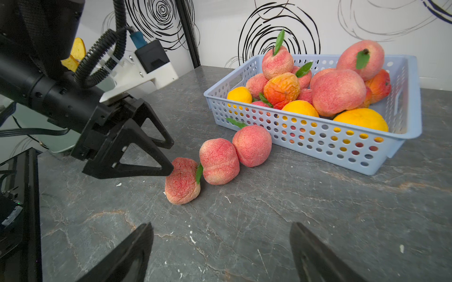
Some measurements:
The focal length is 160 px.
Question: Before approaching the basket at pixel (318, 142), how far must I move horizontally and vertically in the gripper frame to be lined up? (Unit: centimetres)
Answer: Shift 15.3 cm right and 2.8 cm down.

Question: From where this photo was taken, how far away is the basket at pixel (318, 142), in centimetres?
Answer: I'd say 25.3 cm.

